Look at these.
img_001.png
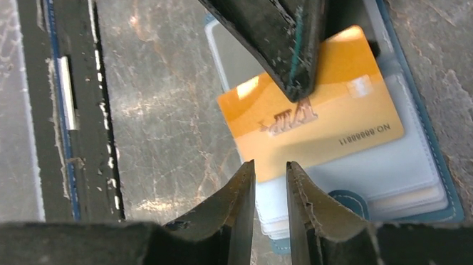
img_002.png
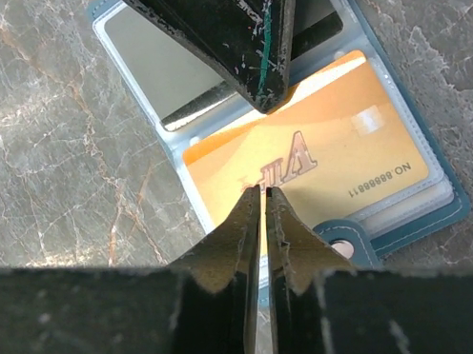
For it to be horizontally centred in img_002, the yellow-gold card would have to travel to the left.
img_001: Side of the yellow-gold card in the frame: right.
